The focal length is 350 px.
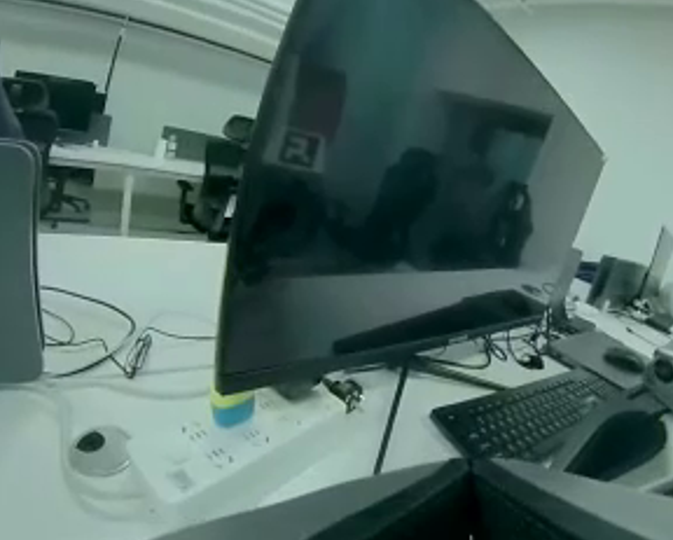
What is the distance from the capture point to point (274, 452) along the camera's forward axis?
334 mm

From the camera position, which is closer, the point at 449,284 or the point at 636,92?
the point at 449,284

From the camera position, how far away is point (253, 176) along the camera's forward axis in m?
0.23

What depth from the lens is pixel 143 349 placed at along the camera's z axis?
494mm

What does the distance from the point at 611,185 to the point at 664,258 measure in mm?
830

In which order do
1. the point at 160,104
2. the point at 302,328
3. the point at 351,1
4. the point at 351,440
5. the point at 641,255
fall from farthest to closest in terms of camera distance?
the point at 160,104 > the point at 641,255 > the point at 351,440 > the point at 302,328 > the point at 351,1

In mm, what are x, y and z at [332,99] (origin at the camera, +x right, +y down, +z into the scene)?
(-7, -115, 236)

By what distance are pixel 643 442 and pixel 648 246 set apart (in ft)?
7.64

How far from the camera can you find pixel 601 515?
0.05 metres

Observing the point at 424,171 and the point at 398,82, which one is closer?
the point at 398,82

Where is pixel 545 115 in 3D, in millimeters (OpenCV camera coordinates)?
(247, -202, 369)

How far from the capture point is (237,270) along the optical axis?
0.25 m

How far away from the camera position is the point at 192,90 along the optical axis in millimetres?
3145

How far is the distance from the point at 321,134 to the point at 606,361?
835mm

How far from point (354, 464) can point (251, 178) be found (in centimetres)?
30.0

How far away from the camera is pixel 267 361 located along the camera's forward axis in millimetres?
297

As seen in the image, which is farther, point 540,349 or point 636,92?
point 636,92

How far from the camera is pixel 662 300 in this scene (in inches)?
56.56

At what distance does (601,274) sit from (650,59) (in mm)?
1904

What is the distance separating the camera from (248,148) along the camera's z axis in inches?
8.97

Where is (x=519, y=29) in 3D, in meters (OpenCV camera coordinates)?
(1.457, -2.223, 2.530)

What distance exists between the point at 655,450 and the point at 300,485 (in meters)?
0.31

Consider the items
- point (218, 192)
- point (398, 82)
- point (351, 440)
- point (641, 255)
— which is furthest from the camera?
point (218, 192)
